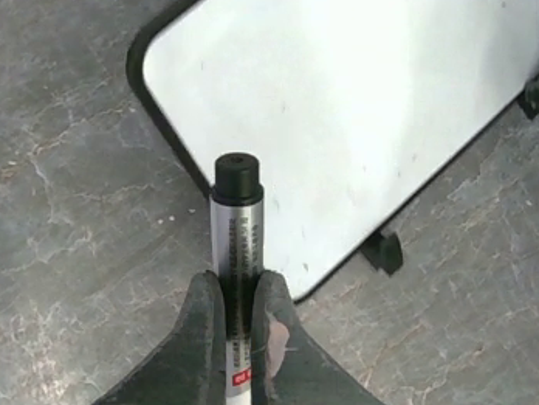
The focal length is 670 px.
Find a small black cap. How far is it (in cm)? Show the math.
Pixel: (237, 191)
Endpoints: (237, 152), (237, 204)
Apparent span = 204 - 152 = 52 px
Real span ≈ 1.0 cm
Depth = focal length · real span / apparent span = 670 · 1.0 / 52 = 12.9 cm
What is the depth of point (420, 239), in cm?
44.6
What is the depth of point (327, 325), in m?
0.43
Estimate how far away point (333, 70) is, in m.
0.32
